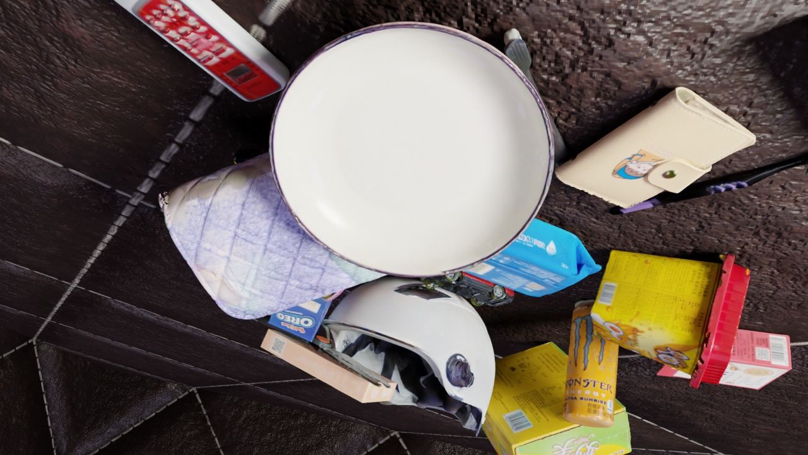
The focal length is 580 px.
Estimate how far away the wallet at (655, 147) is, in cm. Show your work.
Edges: (555, 173), (755, 138)
Physical size ≈ 15.0 cm
Size in pixels = √((755 − 555)² + (173 − 138)²) = 203 px
Depth = focal length × physical size ÷ size in pixels = 580 × 15.0 ÷ 203 = 42.9 cm
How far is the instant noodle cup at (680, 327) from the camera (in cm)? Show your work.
Edges: (591, 314), (741, 314)
Physical size ≈ 15.0 cm
Size in pixels = 741 − 591 = 150 px
Depth = focal length × physical size ÷ size in pixels = 580 × 15.0 ÷ 150 = 58.0 cm
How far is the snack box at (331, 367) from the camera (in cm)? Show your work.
Edges: (261, 342), (391, 398)
Physical size ≈ 17.5 cm
Size in pixels = √((391 − 261)² + (398 − 342)²) = 142 px
Depth = focal length × physical size ÷ size in pixels = 580 × 17.5 ÷ 142 = 71.5 cm
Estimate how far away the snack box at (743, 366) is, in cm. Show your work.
Edges: (657, 374), (789, 337)
Physical size ≈ 17.4 cm
Size in pixels = √((789 − 657)² + (374 − 337)²) = 137 px
Depth = focal length × physical size ÷ size in pixels = 580 × 17.4 ÷ 137 = 73.7 cm
